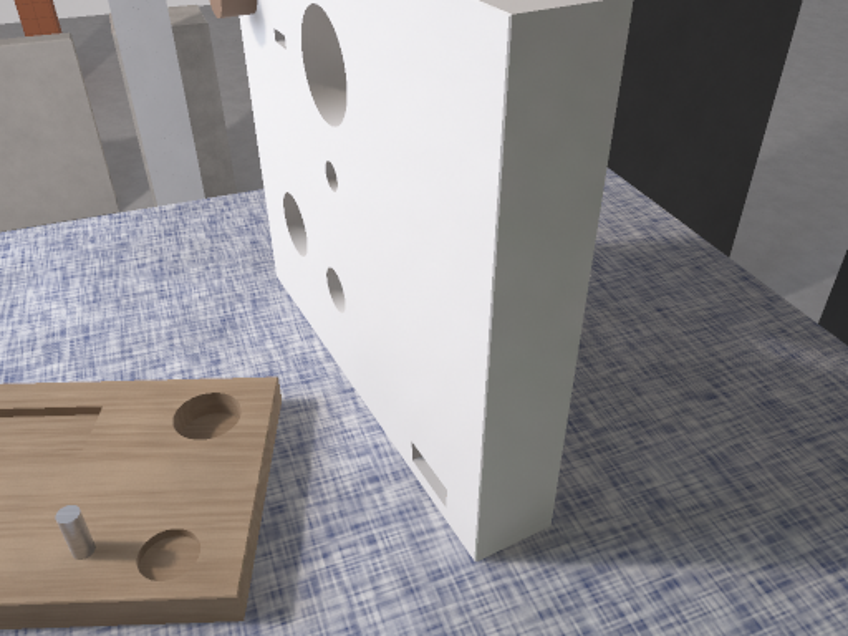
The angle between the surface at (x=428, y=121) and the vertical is 0 degrees.
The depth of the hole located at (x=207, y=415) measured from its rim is 12 millimetres.
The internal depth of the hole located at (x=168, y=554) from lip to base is 4 millimetres.
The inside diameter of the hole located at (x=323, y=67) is 42 millimetres.
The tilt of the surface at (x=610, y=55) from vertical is 0 degrees.
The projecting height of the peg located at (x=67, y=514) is 19 millimetres.
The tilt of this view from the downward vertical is 53 degrees.
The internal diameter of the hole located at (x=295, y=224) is 32 millimetres.
